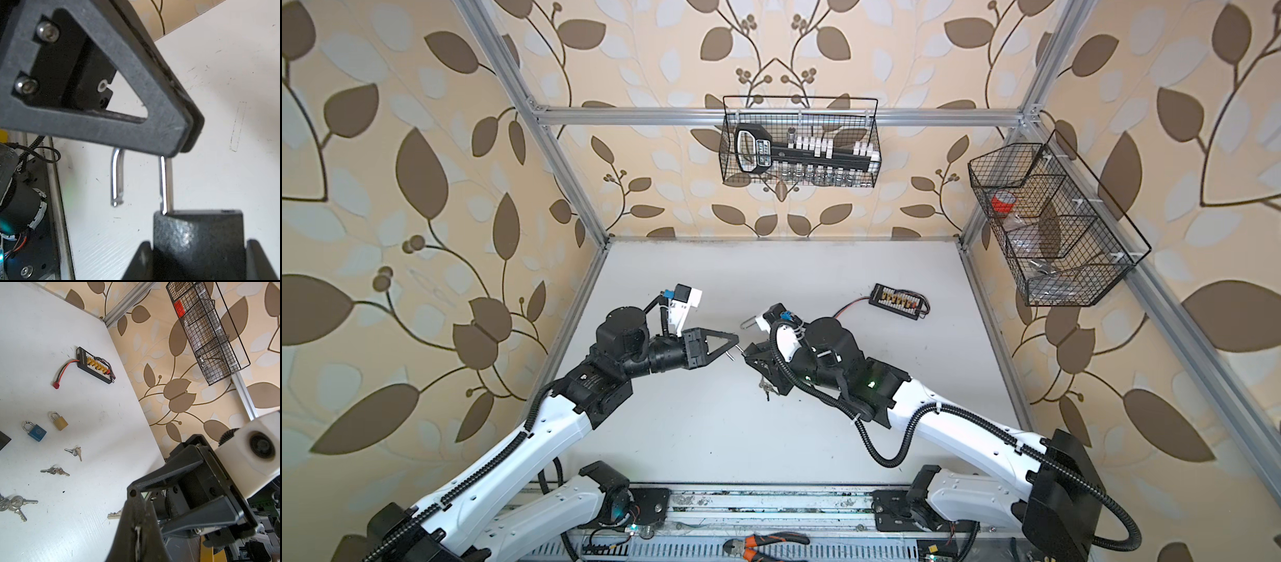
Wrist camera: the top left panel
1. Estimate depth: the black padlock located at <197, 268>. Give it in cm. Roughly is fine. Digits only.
9
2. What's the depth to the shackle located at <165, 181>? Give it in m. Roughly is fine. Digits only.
0.10
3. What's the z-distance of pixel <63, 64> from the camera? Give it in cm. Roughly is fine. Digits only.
12
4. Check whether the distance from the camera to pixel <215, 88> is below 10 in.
No
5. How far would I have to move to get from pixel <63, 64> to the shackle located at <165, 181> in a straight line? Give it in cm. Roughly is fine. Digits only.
6
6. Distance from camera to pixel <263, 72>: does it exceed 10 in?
Yes
